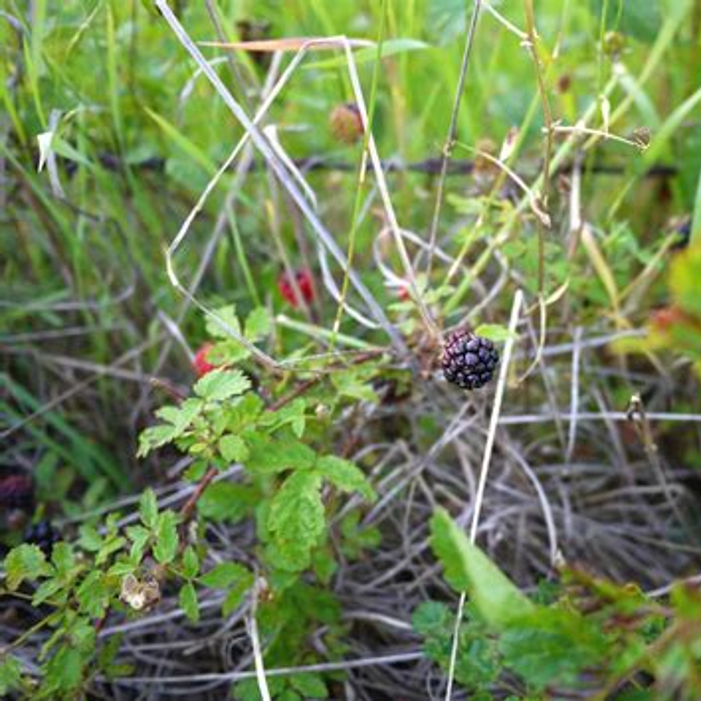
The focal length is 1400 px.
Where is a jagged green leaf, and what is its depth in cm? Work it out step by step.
Pixel: (476, 573)
Edges: (430, 521), (515, 618)
Size in pixels = √((515 − 430)² + (618 − 521)²) = 129 px
True size ≈ 3.1 cm
Depth = focal length × true size / size in pixels = 1400 × 3.1 / 129 = 33.6 cm
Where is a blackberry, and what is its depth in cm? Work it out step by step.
Pixel: (468, 359)
Edges: (446, 339), (488, 381)
Size in pixels = √((488 − 446)² + (381 − 339)²) = 59 px
True size ≈ 1.8 cm
Depth = focal length × true size / size in pixels = 1400 × 1.8 / 59 = 42.7 cm
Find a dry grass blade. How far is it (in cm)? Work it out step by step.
Pixel: (290, 44)
Edges: (200, 44), (373, 44)
Size in pixels = 373 − 200 = 173 px
True size ≈ 5.7 cm
Depth = focal length × true size / size in pixels = 1400 × 5.7 / 173 = 46.1 cm
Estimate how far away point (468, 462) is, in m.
0.524
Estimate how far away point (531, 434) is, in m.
0.561
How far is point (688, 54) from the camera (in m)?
0.589
